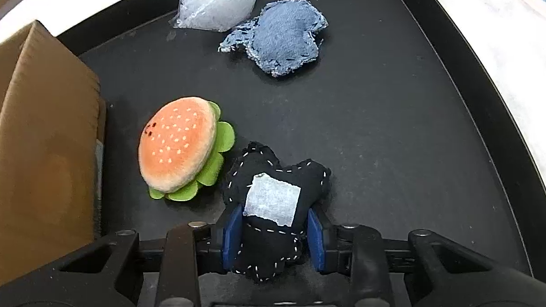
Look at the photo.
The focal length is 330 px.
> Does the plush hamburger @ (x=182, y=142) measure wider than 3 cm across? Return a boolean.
True
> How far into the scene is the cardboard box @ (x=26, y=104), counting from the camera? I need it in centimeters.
Around 13.5 cm
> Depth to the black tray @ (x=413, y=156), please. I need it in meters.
Around 0.165 m
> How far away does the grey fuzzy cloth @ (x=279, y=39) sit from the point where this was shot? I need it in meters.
Around 0.201 m
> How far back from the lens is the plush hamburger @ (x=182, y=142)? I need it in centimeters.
Around 16.5 cm
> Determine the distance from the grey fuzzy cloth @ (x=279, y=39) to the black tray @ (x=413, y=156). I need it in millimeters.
Around 105 mm
